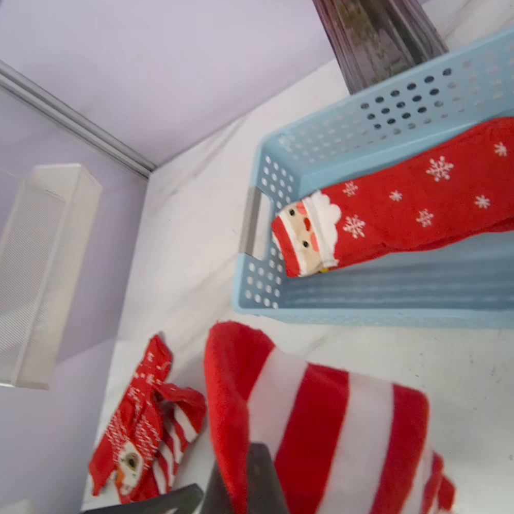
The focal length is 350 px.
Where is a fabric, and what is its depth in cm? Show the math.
Location: (481, 183)
Edge pixels: (406, 160), (425, 250)
Size in pixels = sqrt((425 - 406)^2 + (250 - 160)^2) = 92 px
Physical size ≈ 8.5 cm
Depth = focal length * physical size / size in pixels = 350 * 8.5 / 92 = 32.3 cm
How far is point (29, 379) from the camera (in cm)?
46.5
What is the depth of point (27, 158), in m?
0.654
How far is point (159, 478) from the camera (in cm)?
47.5
